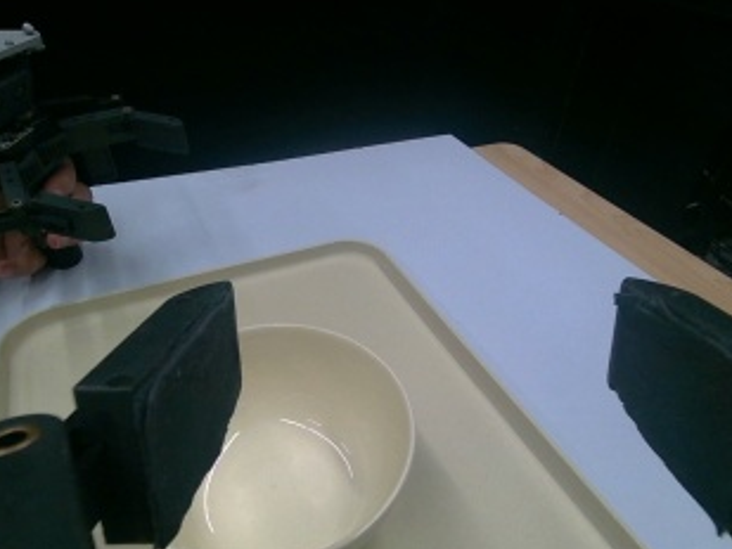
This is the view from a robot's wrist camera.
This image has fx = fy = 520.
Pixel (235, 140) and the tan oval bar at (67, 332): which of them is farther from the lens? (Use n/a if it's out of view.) n/a
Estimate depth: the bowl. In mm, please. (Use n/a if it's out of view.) 290
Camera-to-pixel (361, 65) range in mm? 895
